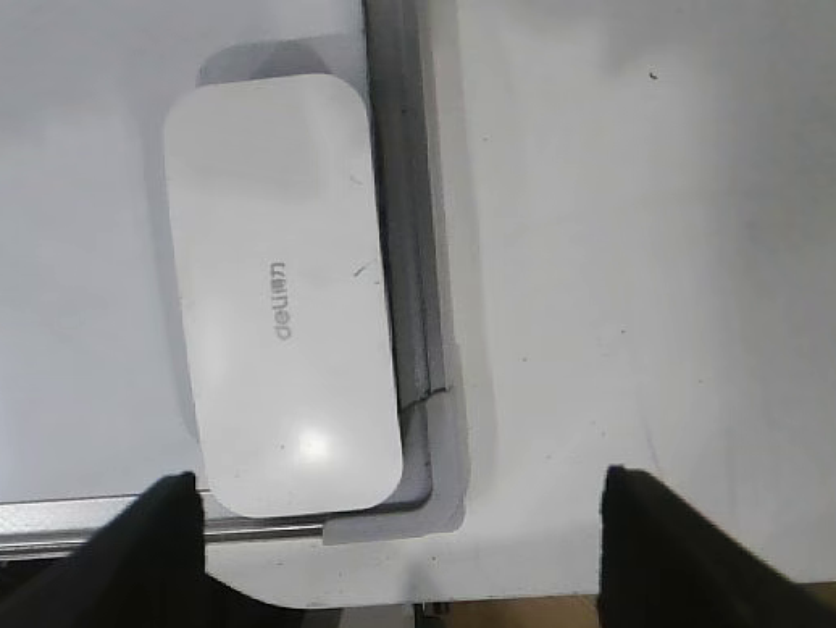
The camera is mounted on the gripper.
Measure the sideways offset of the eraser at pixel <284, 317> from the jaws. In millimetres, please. left by 31 millimetres
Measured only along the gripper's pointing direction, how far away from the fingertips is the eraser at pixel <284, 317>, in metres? 0.117 metres
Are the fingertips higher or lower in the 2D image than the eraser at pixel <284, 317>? lower
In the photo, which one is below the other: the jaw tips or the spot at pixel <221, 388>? the jaw tips
